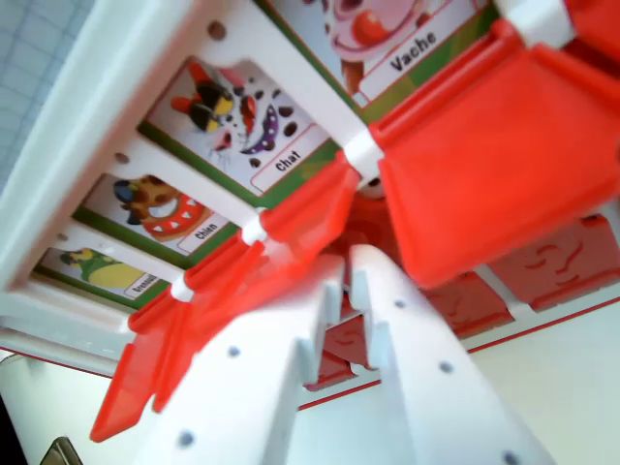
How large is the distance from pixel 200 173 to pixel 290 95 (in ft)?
0.085

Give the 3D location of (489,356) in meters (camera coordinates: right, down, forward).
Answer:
(0.068, 0.052, 0.129)

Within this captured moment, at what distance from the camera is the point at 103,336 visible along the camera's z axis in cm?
10.7

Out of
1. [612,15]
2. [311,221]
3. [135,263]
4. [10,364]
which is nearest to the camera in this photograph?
[612,15]

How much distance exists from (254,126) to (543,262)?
0.079 metres

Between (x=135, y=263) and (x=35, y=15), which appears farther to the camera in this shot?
(x=135, y=263)

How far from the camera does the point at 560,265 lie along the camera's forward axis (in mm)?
88

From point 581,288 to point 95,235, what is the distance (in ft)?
0.421

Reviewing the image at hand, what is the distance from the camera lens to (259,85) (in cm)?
6.0

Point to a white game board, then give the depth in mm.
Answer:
(116, 108), 54 mm

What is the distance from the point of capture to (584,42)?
0.151 ft

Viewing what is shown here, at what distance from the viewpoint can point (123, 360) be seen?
0.099m

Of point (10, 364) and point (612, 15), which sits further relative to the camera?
point (10, 364)

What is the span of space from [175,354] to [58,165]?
47mm

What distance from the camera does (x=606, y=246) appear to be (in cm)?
8.3

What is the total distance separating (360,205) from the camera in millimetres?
73

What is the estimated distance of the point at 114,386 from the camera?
0.093m

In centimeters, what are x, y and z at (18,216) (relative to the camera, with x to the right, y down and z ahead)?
(-6.3, -0.1, 7.2)
